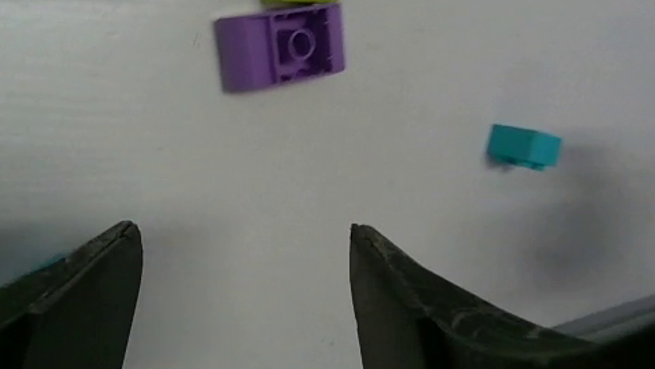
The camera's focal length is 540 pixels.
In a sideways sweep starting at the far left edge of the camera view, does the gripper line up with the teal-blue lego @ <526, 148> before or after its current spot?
After.

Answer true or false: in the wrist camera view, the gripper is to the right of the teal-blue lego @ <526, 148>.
False.

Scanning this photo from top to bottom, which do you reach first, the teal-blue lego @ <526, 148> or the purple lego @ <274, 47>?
The purple lego.

